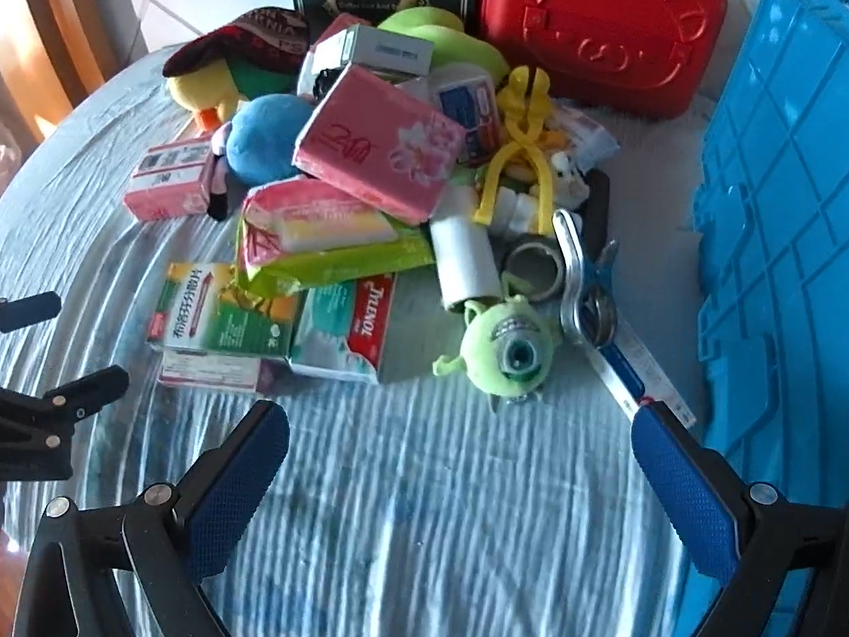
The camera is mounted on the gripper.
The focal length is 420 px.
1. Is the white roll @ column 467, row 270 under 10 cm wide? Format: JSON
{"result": true}
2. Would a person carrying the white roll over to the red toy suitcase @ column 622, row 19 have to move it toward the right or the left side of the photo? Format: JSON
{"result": "right"}
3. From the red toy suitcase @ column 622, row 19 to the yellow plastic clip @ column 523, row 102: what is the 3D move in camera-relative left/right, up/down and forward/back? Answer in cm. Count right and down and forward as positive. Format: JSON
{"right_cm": -12.5, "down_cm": 12.6, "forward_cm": -0.3}
